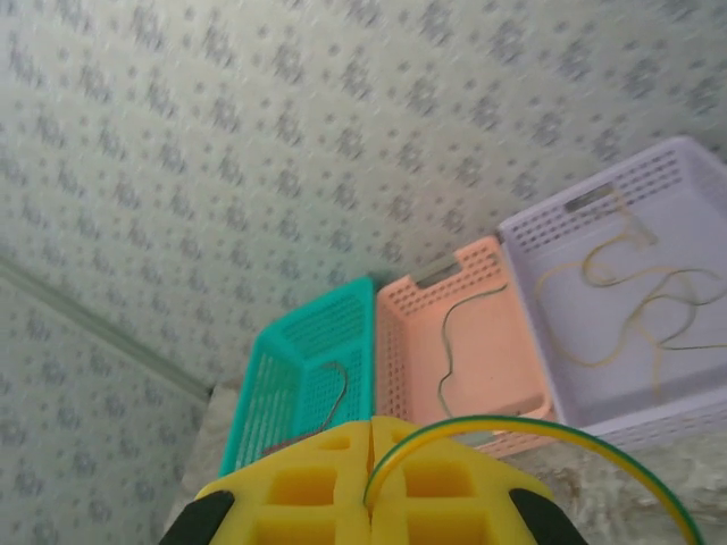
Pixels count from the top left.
Query: How far does the camera sit from the point at (281, 25)? [m]
Result: 0.522
Query: Work out how far the point at (281, 25) is from the point at (30, 370). [m]
Result: 0.729
Query: depth of the point at (145, 488) relative to the point at (432, 396), how much more
[m]
Result: 0.242
Query: Is the point at (544, 324) or is the point at (30, 370) the farther one from the camera?
Result: point at (30, 370)
Query: The point at (492, 169) is how far from the point at (544, 324)? [m]
Result: 0.228
Query: Give me the range from the camera to the point at (595, 261). [m]
Result: 0.599
Query: The point at (595, 261) is how far from the point at (432, 396)? [m]
Result: 0.290
